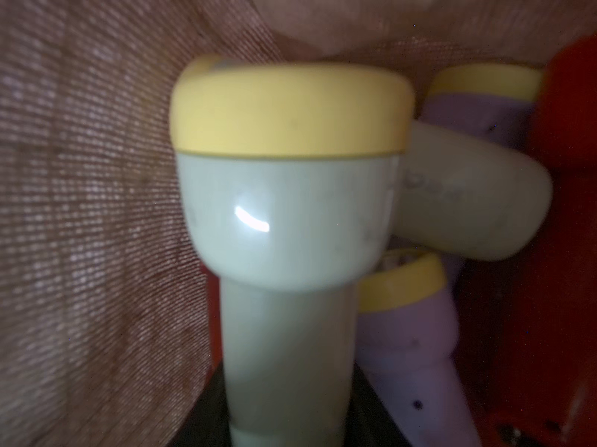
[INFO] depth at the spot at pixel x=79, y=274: 7.2 centimeters
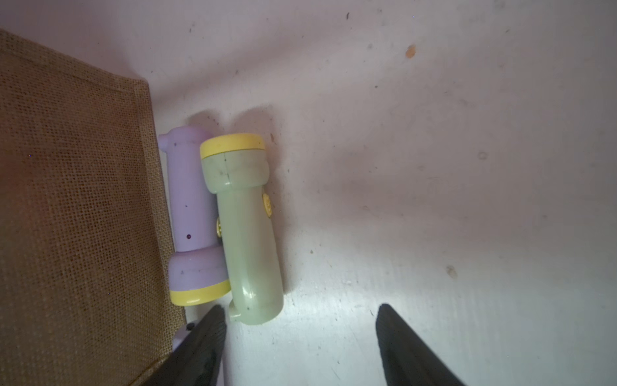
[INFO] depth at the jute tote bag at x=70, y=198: 14.7 centimeters
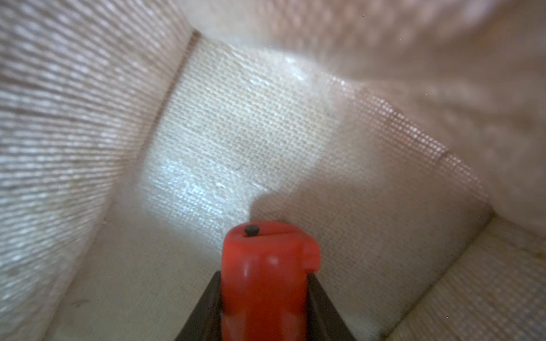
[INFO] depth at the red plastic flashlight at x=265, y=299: 6.9 centimeters
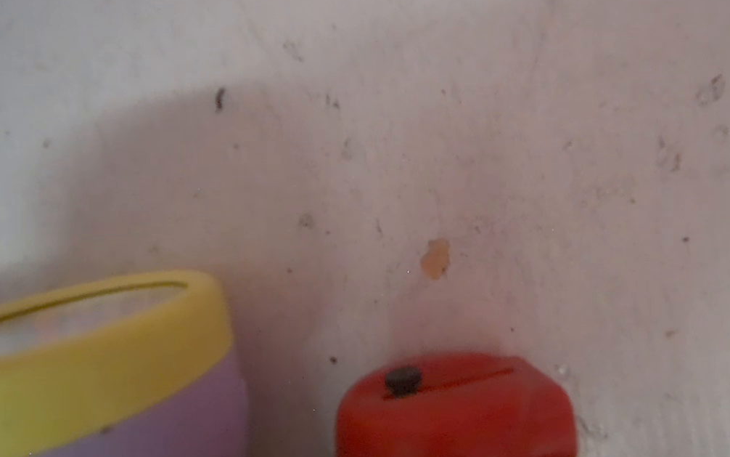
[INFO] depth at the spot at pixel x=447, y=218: 9.5 centimeters
